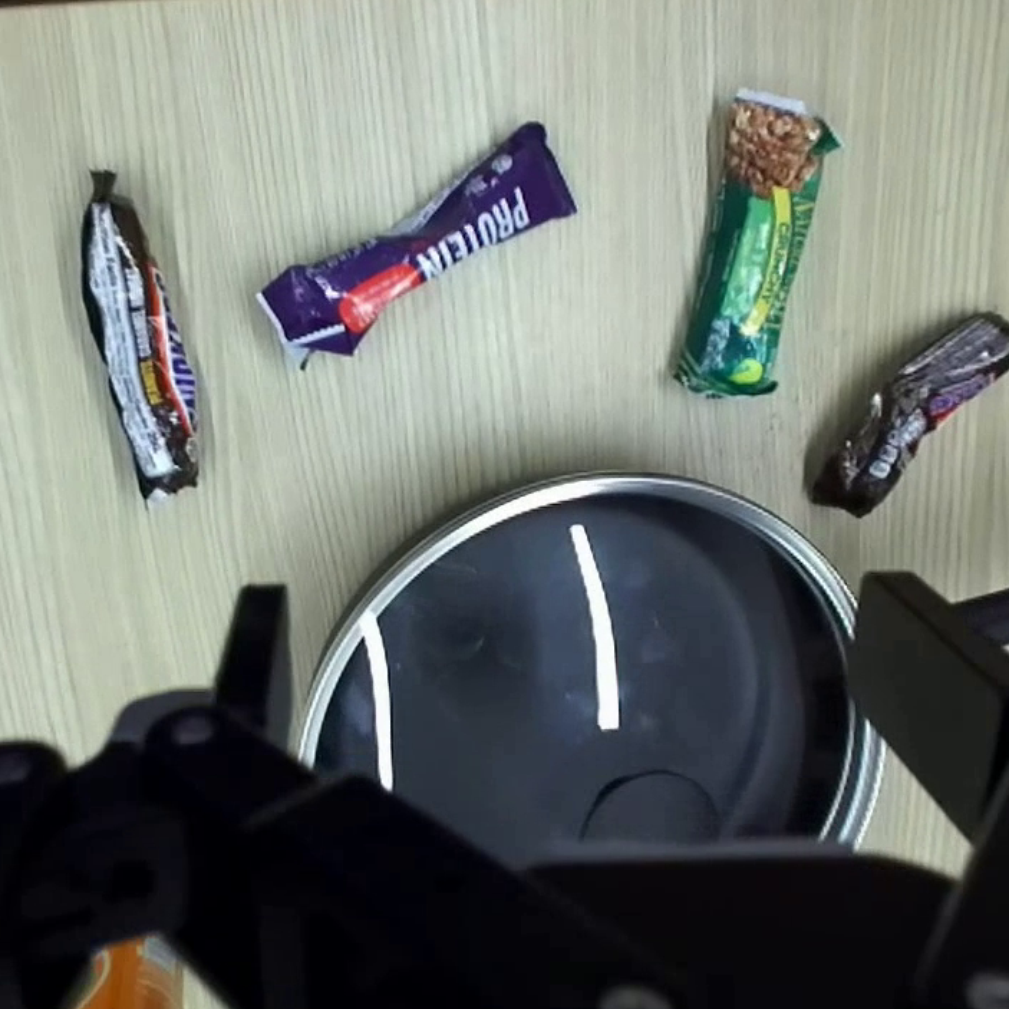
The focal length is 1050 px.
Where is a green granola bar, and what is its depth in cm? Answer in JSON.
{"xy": [755, 247], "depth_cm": 47.0}
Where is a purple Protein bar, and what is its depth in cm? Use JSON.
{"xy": [422, 243], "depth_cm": 43.6}
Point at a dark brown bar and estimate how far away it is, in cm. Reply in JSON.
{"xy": [927, 412], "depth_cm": 51.7}
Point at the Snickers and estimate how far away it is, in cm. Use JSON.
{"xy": [144, 349], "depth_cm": 44.0}
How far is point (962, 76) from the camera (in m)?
0.49
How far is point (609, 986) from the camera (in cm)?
7.0
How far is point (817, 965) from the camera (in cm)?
8.1
